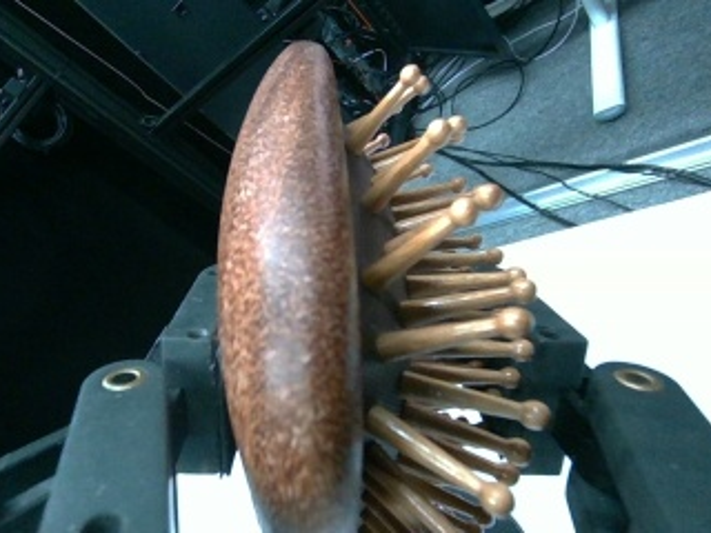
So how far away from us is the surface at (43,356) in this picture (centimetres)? 114.3 centimetres
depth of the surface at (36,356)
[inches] 44.5 inches
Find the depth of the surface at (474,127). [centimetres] 161.4 centimetres
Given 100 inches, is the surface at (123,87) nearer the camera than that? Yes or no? yes
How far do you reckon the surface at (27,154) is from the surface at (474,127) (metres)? 1.319 metres
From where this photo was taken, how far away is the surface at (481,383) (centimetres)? 7.9 centimetres
